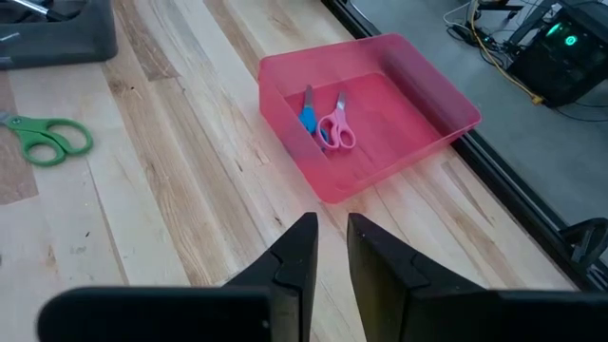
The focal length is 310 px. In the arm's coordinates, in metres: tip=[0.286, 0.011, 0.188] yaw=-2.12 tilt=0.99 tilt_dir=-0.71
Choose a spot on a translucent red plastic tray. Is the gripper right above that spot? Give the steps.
Translucent red plastic tray: pixel (410, 113)
Going straight down, the gripper lands at: (260, 322)
Gap right in the picture ≈ 0.209 m
Gap up in the picture ≈ 0.305 m
Picture right, in the arm's axes = (cos(yaw), sin(yaw)) = (cos(-2.12), sin(-2.12)) = (-0.522, -0.853)
Picture up, in the arm's axes = (-sin(yaw), cos(yaw)) = (0.853, -0.522)
Move = gap right * picture right + gap up * picture up = 0.209 * (-0.522, -0.853) + 0.305 * (0.853, -0.522) = (0.151, -0.337) m
Goal = tip + move = (0.286, 0.011) + (0.151, -0.337) = (0.437, -0.326) m
Length of the move = sqrt(0.151^2 + (-0.337)^2) = 0.369 m
Lined up (within 0.02 m)? 0.369 >= 0.02, so no
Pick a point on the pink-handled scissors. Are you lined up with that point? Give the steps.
Pink-handled scissors: pixel (343, 139)
Going straight down, the gripper lands at: (260, 322)
Gap right in the picture ≈ 0.091 m
Gap up in the picture ≈ 0.225 m
Picture right, in the arm's axes = (cos(yaw), sin(yaw)) = (cos(-2.12), sin(-2.12)) = (-0.522, -0.853)
Picture up, in the arm's axes = (-sin(yaw), cos(yaw)) = (0.853, -0.522)
Move = gap right * picture right + gap up * picture up = 0.091 * (-0.522, -0.853) + 0.225 * (0.853, -0.522) = (0.144, -0.195) m
Goal = tip + move = (0.286, 0.011) + (0.144, -0.195) = (0.430, -0.184) m
Length of the move = sqrt(0.144^2 + (-0.195)^2) = 0.242 m
Lined up (within 0.02 m)? 0.242 >= 0.02, so no
